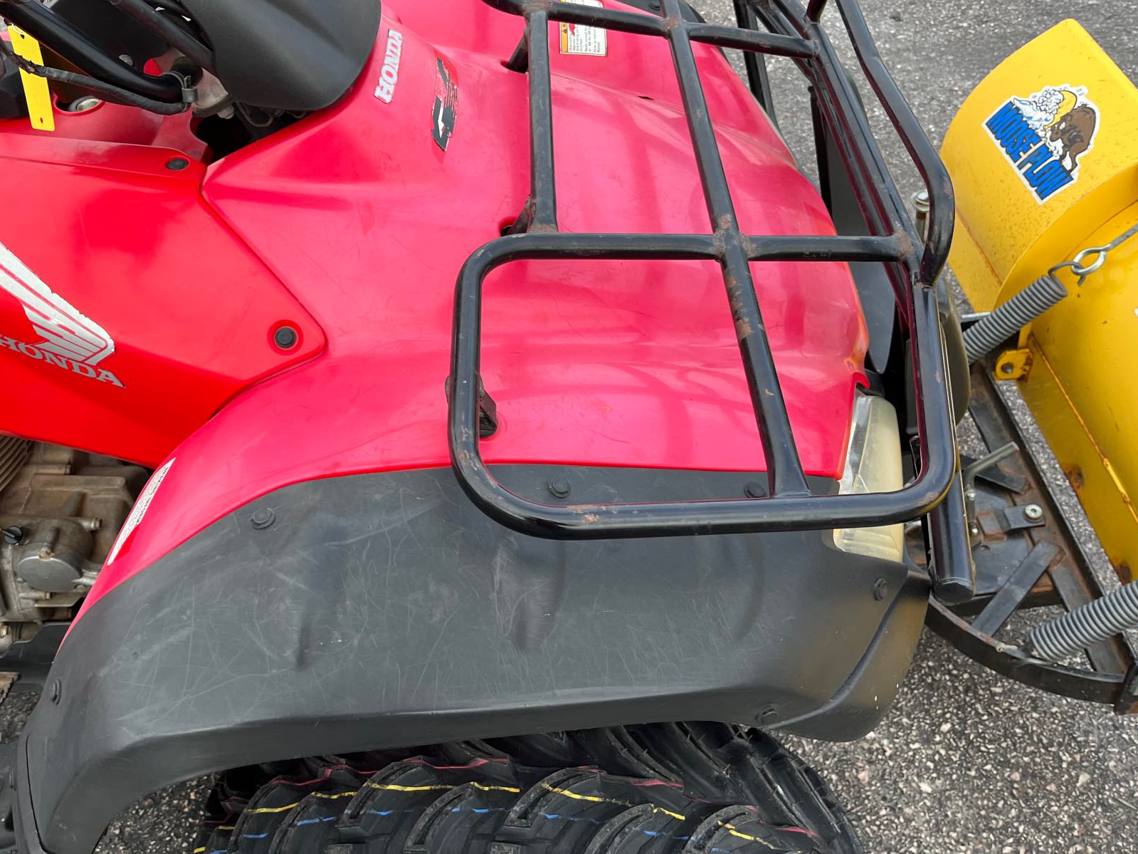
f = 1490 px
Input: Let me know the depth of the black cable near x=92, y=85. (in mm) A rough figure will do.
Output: Roughly 1054 millimetres.
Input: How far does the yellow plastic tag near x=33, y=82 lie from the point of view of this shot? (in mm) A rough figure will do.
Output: Roughly 1044 millimetres.
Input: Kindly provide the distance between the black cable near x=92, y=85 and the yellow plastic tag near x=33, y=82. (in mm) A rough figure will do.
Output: Roughly 40 millimetres.
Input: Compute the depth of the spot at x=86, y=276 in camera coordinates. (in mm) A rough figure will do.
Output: Roughly 1090 millimetres.
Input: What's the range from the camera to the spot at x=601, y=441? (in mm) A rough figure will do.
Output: Roughly 998 millimetres.
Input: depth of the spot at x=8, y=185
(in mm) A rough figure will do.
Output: Roughly 1111 millimetres.
